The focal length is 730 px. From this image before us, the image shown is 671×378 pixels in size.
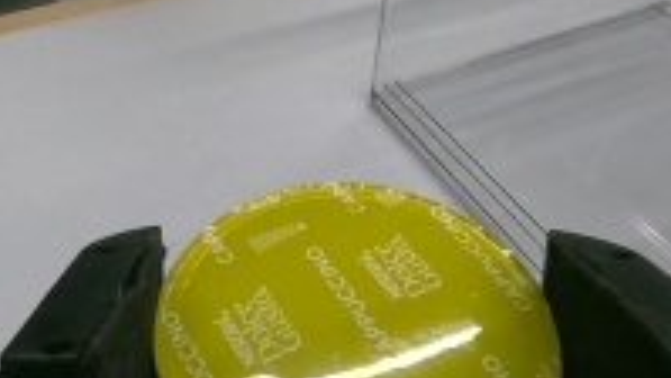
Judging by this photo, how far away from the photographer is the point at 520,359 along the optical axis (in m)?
0.096

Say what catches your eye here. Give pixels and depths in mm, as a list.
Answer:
- yellow-lidded coffee capsule (352,342): 94 mm

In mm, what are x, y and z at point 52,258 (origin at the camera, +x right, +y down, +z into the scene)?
(-108, 26, 271)

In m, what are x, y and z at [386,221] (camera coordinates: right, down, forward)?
(0.008, 0.005, 0.120)

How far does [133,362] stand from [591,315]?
0.056 metres

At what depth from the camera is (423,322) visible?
0.325ft

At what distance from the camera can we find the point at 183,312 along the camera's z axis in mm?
97

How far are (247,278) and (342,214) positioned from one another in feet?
0.076

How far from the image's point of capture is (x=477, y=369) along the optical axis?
0.094 meters

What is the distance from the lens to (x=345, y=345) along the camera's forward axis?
9.4 cm

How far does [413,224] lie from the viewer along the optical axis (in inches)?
4.74

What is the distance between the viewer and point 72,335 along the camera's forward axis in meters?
0.073

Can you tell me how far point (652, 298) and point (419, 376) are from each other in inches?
1.13

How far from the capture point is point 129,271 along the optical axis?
0.088 meters
